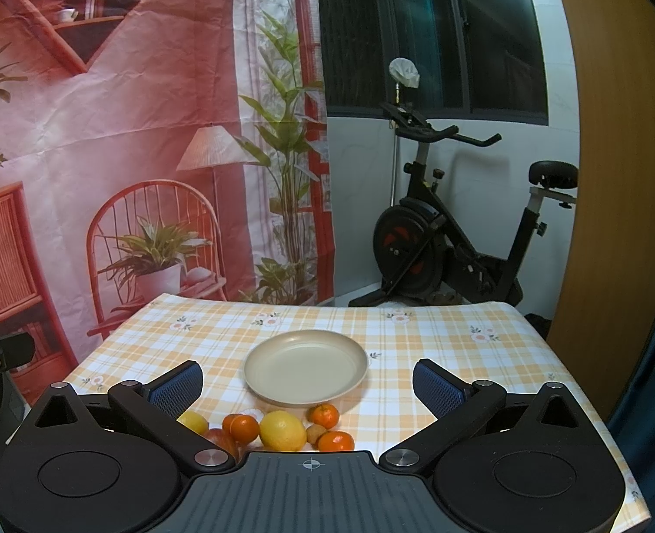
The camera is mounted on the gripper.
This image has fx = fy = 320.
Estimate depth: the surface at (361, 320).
Roughly 66.3 cm from the viewpoint.
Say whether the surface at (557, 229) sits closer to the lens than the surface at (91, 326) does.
No.
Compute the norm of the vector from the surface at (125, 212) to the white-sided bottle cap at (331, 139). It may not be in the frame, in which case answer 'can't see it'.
can't see it
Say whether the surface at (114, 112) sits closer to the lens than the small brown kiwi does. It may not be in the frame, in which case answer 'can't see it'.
No.
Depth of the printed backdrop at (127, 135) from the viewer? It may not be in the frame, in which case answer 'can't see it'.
That's 66.7 cm.
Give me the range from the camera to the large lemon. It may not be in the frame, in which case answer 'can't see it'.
The camera is 33.8 cm from the large lemon.
